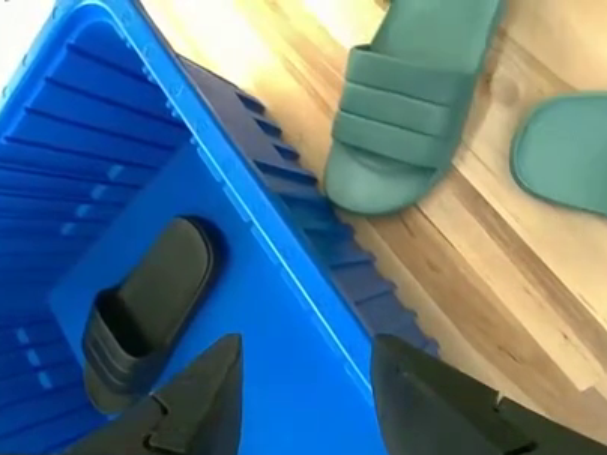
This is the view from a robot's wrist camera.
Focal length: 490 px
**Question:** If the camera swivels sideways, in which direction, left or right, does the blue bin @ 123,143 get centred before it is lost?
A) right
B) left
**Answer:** B

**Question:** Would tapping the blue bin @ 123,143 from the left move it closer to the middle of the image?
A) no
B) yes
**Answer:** B

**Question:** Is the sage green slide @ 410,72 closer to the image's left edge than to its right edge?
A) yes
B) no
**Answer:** B

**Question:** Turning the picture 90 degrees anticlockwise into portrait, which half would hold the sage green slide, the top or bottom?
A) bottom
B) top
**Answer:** B

